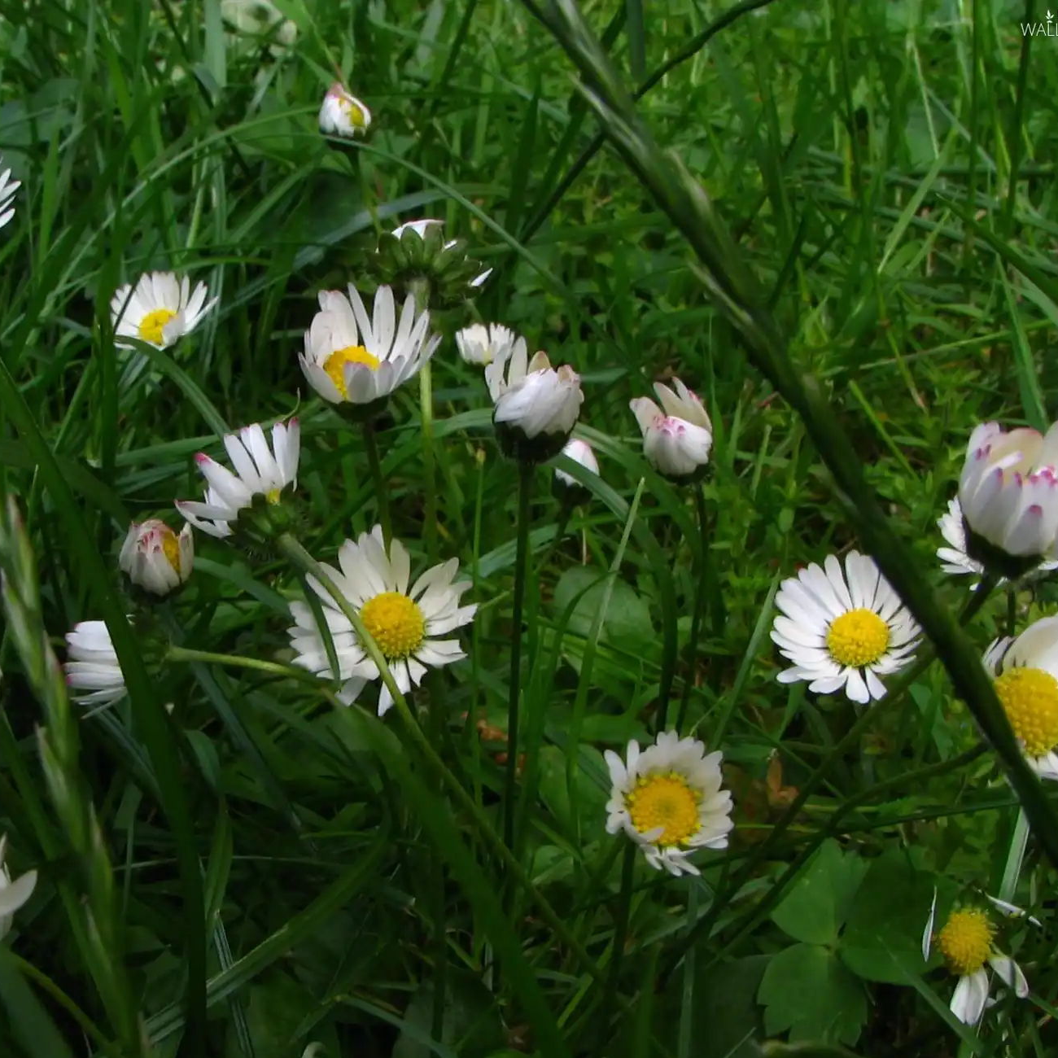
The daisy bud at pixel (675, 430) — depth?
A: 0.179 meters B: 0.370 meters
A: 0.179 meters
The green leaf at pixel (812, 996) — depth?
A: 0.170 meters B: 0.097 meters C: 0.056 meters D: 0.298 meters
A: 0.170 meters
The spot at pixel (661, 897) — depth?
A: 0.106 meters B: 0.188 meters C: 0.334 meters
B: 0.188 meters
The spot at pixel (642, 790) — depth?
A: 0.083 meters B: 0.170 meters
B: 0.170 meters
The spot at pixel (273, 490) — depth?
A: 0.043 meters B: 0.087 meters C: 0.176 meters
C: 0.176 meters
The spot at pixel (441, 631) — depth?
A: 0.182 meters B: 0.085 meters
A: 0.182 meters
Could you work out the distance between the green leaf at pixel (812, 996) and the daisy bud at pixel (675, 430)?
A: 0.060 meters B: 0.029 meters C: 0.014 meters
A: 0.060 meters
